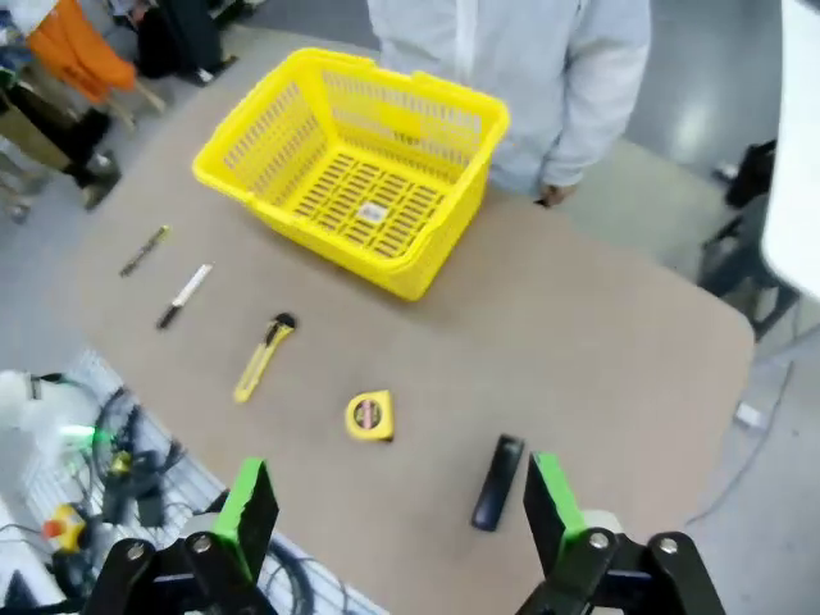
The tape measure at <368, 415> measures 6.0 centimeters across.
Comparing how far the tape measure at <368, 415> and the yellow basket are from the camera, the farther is the yellow basket.
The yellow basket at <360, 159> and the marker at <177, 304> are 38.7 centimeters apart.
